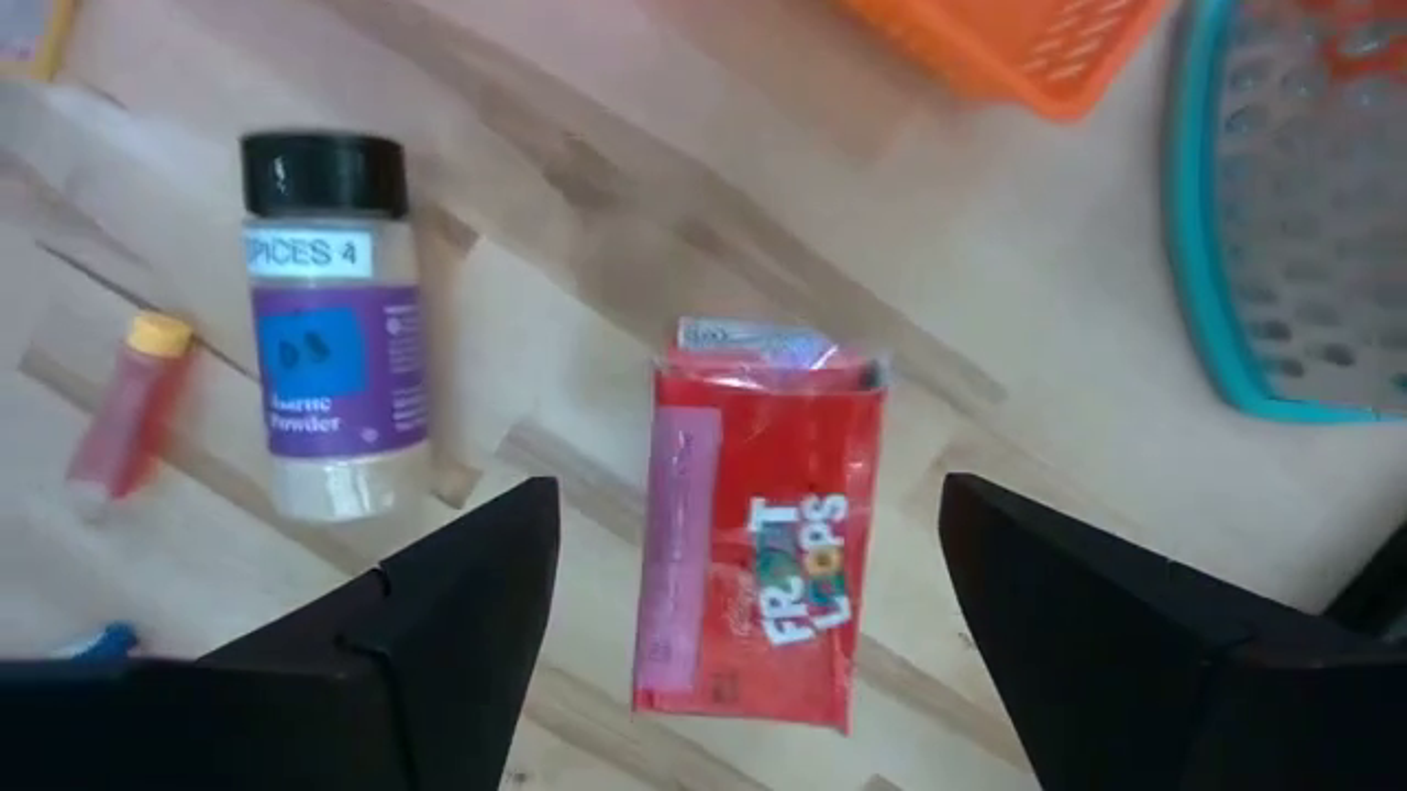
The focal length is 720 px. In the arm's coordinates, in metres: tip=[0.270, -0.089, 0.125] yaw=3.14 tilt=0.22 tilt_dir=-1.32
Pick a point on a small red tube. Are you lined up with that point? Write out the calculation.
Small red tube: at (122, 400)
Spot straight below the gripper: (762, 487)
Gap right in the picture ≈ -0.209 m
Gap up in the picture ≈ -0.004 m
Picture right, in the arm's axes = (cos(yaw), sin(yaw)) = (cos(3.14), sin(3.14)) = (-1.000, 0.002)
Picture up, in the arm's axes = (-sin(yaw), cos(yaw)) = (-0.002, -1.000)
Move = gap right × picture right + gap up × picture up = -0.209 × (-1.000, 0.002) + (-0.004) × (-0.002, -1.000) = (0.209, 0.004) m
Goal = tip + move = (0.270, -0.089) + (0.209, 0.004) = (0.479, -0.085) m
Length of the move = √(0.209² + 0.004²) = 0.209 m
Lined up (within 0.02 m)? 0.209 ≥ 0.02, so no
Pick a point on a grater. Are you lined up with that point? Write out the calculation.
Grater: at (1298, 220)
Spot straight below the gripper: (762, 487)
Gap right in the picture ≈ 0.151 m
Gap up in the picture ≈ 0.053 m
Picture right, in the arm's axes = (cos(yaw), sin(yaw)) = (cos(3.14), sin(3.14)) = (-1.000, 0.002)
Picture up, in the arm's axes = (-sin(yaw), cos(yaw)) = (-0.002, -1.000)
Move = gap right × picture right + gap up × picture up = 0.151 × (-1.000, 0.002) + 0.053 × (-0.002, -1.000) = (-0.151, -0.053) m
Goal = tip + move = (0.270, -0.089) + (-0.151, -0.053) = (0.119, -0.142) m
Length of the move = √((-0.151)² + (-0.053)²) = 0.160 m
Lined up (within 0.02 m)? 0.160 ≥ 0.02, so no
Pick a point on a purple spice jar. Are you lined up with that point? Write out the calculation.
Purple spice jar: at (326, 330)
Spot straight below the gripper: (762, 487)
Gap right in the picture ≈ -0.118 m
Gap up in the picture ≈ 0.022 m
Picture right, in the arm's axes = (cos(yaw), sin(yaw)) = (cos(3.14), sin(3.14)) = (-1.000, 0.002)
Picture up, in the arm's axes = (-sin(yaw), cos(yaw)) = (-0.002, -1.000)
Move = gap right × picture right + gap up × picture up = -0.118 × (-1.000, 0.002) + 0.022 × (-0.002, -1.000) = (0.118, -0.022) m
Goal = tip + move = (0.270, -0.089) + (0.118, -0.022) = (0.388, -0.111) m
Length of the move = √(0.118² + (-0.022)²) = 0.120 m
Lined up (within 0.02 m)? 0.120 ≥ 0.02, so no
